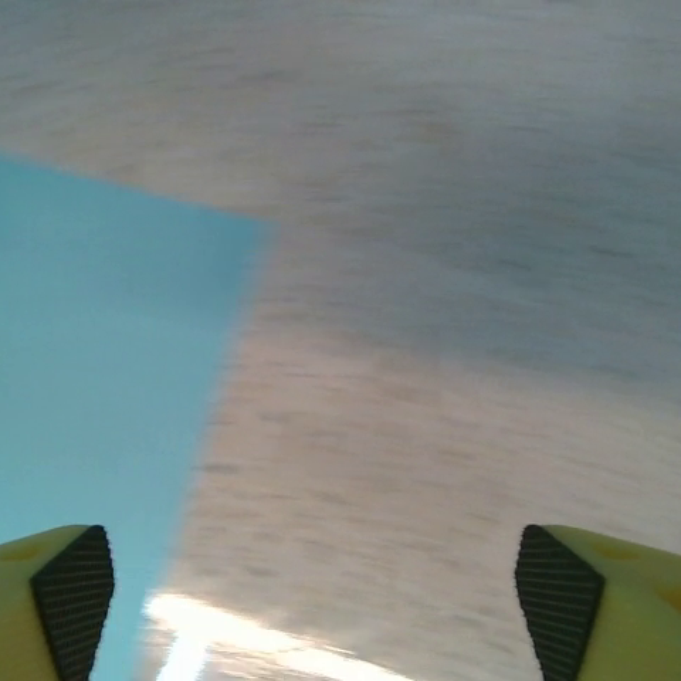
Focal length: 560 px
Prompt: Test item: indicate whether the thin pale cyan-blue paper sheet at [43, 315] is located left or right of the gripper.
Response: left

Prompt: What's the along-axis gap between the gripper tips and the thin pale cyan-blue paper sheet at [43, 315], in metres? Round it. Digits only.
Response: 0.13

